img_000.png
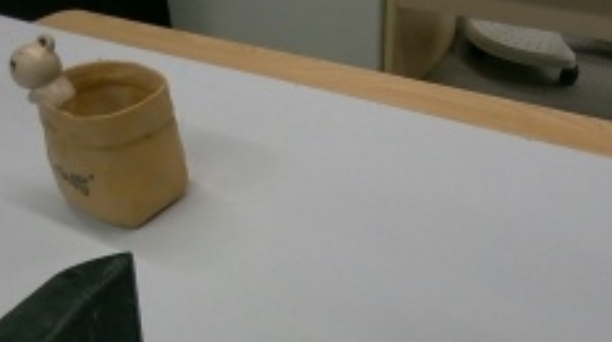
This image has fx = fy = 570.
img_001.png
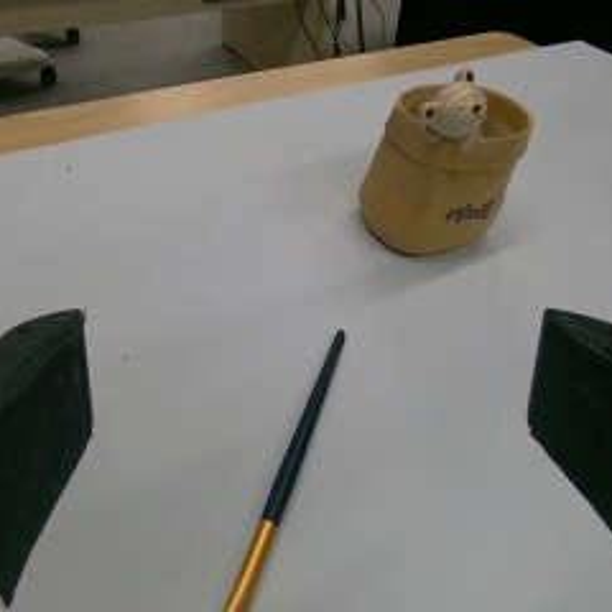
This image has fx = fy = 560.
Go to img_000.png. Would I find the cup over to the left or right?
left
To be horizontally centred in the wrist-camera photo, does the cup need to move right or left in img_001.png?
left
